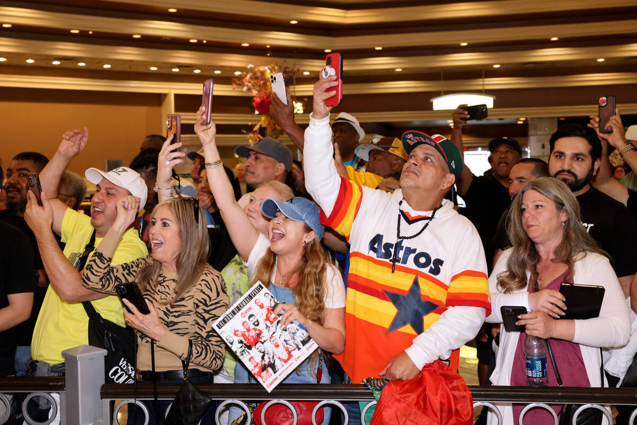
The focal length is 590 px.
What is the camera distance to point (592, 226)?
2.63m

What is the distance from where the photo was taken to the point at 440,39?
8.09m

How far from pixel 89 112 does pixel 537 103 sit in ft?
22.0

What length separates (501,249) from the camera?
286cm

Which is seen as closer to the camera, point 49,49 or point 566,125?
point 566,125

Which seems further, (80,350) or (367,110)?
(367,110)

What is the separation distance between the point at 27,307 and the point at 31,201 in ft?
1.44

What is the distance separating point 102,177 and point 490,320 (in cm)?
193

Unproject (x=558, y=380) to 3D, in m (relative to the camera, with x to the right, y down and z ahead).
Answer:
(0.88, 0.61, 2.14)

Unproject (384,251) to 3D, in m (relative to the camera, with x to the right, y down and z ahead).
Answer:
(0.24, 0.14, 2.14)

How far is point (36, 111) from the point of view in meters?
8.36

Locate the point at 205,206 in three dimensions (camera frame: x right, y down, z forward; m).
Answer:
(-0.78, -0.04, 4.03)

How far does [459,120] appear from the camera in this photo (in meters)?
3.70

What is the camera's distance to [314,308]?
217 cm

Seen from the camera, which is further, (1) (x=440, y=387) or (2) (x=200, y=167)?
(2) (x=200, y=167)

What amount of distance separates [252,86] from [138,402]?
531cm

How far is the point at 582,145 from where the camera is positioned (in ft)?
9.34

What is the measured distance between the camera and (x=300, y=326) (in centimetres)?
200

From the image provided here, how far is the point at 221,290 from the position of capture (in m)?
2.38

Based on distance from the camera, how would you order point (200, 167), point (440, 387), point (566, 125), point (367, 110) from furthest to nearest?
point (367, 110) → point (200, 167) → point (566, 125) → point (440, 387)

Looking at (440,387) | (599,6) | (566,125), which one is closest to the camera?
(440,387)

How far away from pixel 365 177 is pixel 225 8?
15.6 ft

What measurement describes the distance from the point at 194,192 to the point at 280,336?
121 cm
